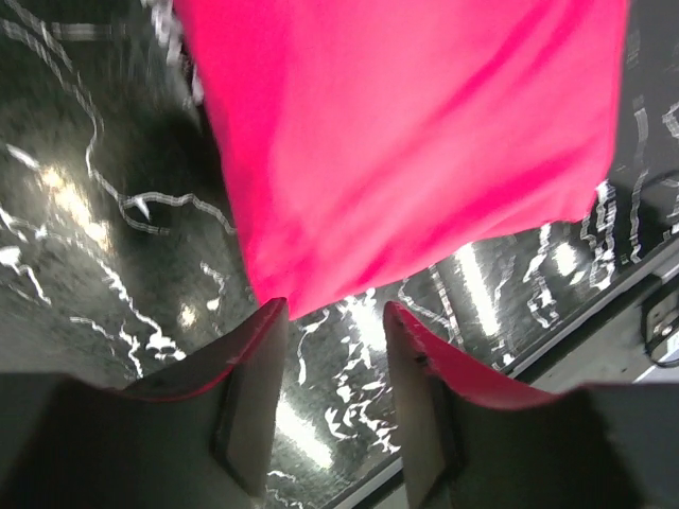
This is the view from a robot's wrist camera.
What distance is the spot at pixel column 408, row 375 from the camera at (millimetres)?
110
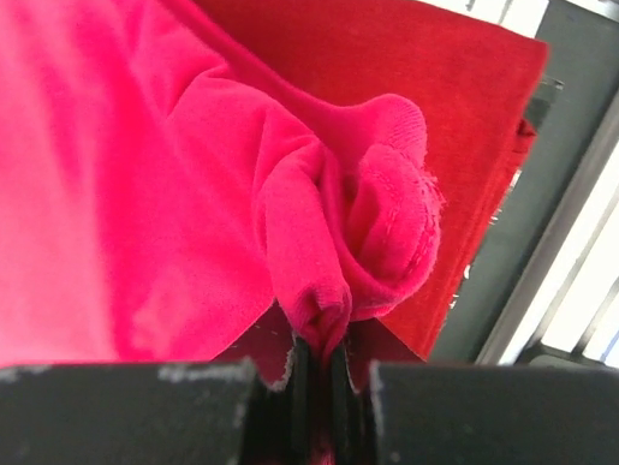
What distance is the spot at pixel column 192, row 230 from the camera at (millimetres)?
199
